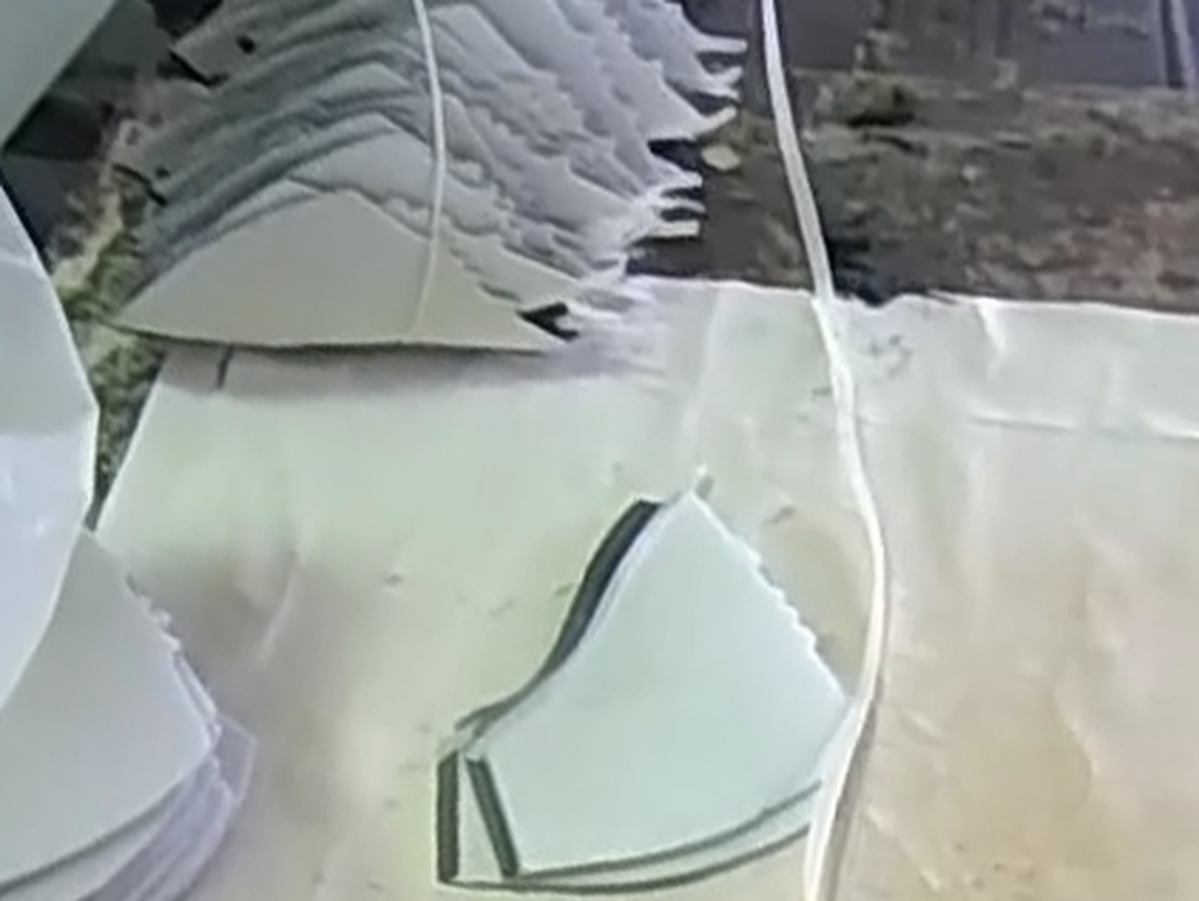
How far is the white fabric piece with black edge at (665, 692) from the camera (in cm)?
36.1
